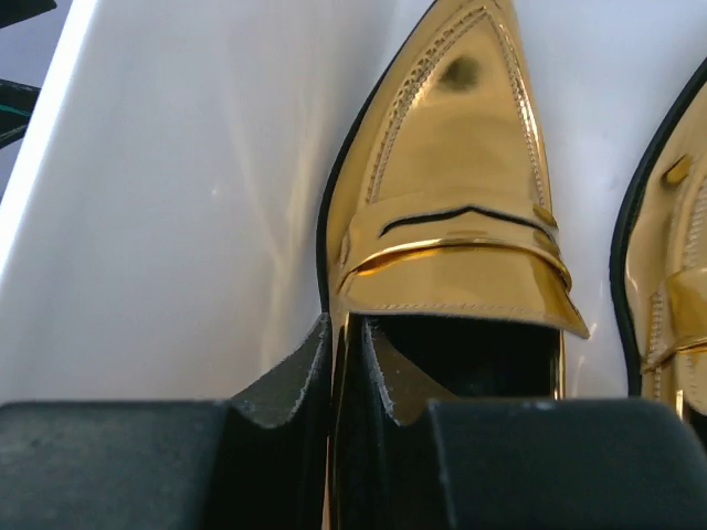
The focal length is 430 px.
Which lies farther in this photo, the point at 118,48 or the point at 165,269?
the point at 165,269

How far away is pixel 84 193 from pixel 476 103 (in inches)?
4.92

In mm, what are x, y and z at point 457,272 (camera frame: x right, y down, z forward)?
(31, 2, 124)

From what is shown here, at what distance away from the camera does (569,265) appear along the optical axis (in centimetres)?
21.0

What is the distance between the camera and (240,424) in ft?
0.13

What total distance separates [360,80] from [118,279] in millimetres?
165

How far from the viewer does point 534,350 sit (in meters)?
0.15

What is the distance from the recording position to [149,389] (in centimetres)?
13.5

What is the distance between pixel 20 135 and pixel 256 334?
0.12m

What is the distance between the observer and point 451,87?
150mm

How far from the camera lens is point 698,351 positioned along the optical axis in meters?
0.13

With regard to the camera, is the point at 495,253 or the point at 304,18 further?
the point at 304,18

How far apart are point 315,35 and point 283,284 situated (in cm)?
10.9

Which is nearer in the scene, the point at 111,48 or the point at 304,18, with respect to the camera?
the point at 111,48

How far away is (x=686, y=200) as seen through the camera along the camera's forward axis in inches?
6.28

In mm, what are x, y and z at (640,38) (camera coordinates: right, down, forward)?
(145, -115, 215)

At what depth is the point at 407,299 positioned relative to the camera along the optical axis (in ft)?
0.40

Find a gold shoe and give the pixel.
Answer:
(452, 221)
